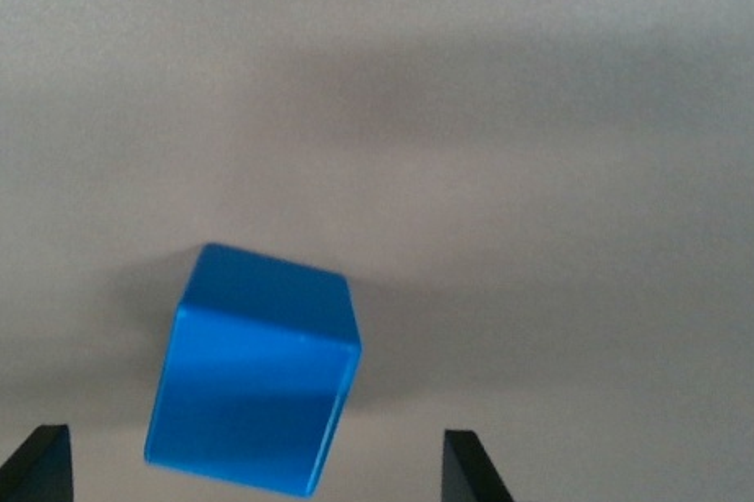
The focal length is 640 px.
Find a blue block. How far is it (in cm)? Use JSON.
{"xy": [262, 355], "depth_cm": 16.5}
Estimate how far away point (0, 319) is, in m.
0.21
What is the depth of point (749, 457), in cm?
24.0
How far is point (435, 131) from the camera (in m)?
0.20
